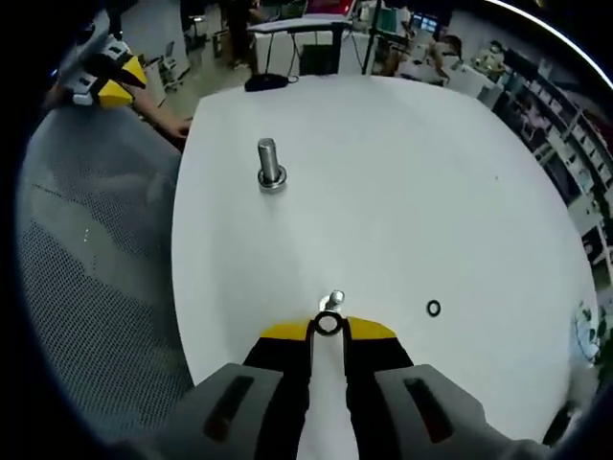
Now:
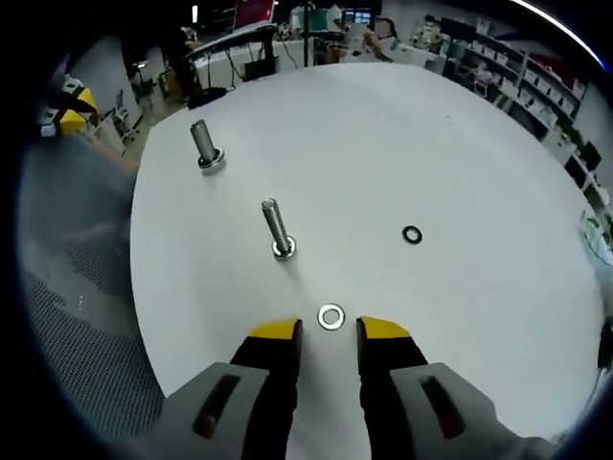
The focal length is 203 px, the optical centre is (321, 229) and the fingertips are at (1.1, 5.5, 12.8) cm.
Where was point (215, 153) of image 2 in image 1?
[277, 174]
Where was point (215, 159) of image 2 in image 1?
[276, 181]
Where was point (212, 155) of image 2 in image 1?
[274, 176]
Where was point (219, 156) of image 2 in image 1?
[282, 178]
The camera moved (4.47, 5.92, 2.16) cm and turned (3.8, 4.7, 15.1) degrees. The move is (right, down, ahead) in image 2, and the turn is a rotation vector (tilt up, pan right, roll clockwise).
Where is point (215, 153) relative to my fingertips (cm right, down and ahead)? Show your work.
Same point in image 1: (277, 174)
Lens distortion: too large to triangulate
Depth: about 21.4 cm
Right of the camera: about -13.2 cm
Down from the camera: about -9.4 cm
From the fingertips = (right, down, depth) - fingertips = (-13.2, -9.4, 21.4) - (1.1, 5.5, 12.8) = (-14.3, -14.9, 8.6) cm
Between the fingers? no
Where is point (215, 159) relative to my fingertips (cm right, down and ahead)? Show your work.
Same point in image 1: (276, 181)
Lens distortion: too large to triangulate
Depth: about 21.4 cm
Right of the camera: about -13.1 cm
Down from the camera: about -8.6 cm
From the fingertips = (right, down, depth) - fingertips = (-13.1, -8.6, 21.4) - (1.1, 5.5, 12.8) = (-14.2, -14.1, 8.6) cm
Between the fingers? no
